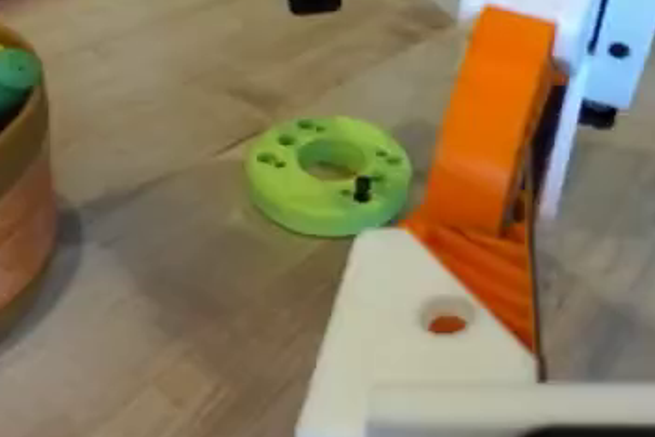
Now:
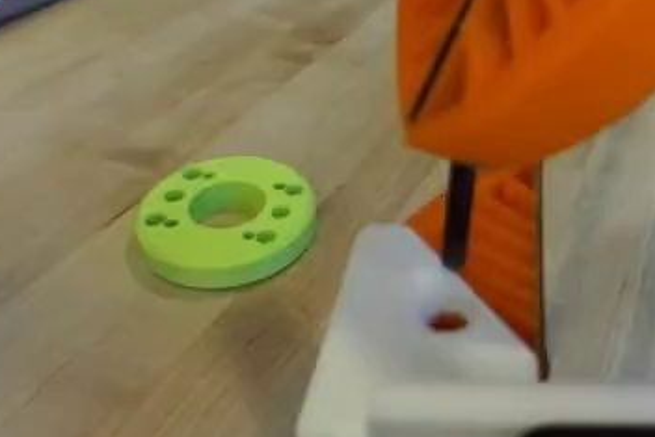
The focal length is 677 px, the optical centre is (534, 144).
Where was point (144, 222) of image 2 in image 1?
[256, 158]
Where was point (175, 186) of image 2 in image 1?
[288, 132]
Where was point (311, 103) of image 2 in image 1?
[415, 80]
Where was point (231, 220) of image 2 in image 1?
[333, 174]
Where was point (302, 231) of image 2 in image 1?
[395, 198]
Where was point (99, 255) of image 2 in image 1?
[209, 179]
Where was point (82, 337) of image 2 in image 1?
[186, 249]
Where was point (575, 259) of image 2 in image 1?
[646, 277]
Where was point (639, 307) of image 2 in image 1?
out of view
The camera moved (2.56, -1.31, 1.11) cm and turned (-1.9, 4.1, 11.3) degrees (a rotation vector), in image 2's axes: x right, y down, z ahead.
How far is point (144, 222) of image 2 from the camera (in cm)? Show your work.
In image 1: (256, 158)
Lens distortion: small
Without the rotation = (256, 158) rotated by (1.9, -4.1, -11.3) degrees = (205, 197)
Shift in x = 205 - 144 = 61 px
Pixels from centre = 205 - 534 = -329 px
Depth = (focal length * move right - pixels from centre * move ahead) / shift = (677 * 2.56 - (-329) * 1.11) / 61 = (1733.12 - (-365.19)) / 61 = 2098.31 / 61 = 34.4 cm
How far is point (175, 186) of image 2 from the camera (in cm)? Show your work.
In image 1: (288, 132)
Lens distortion: small
Without the rotation = (288, 132) rotated by (1.9, -4.1, -11.3) degrees = (232, 164)
Shift in x = 232 - 175 = 57 px
Pixels from centre = 232 - 534 = -302 px
Depth = (focal length * move right - pixels from centre * move ahead) / shift = (677 * 2.56 - (-302) * 1.11) / 57 = (1733.12 - (-335.22)) / 57 = 2068.34 / 57 = 36.3 cm
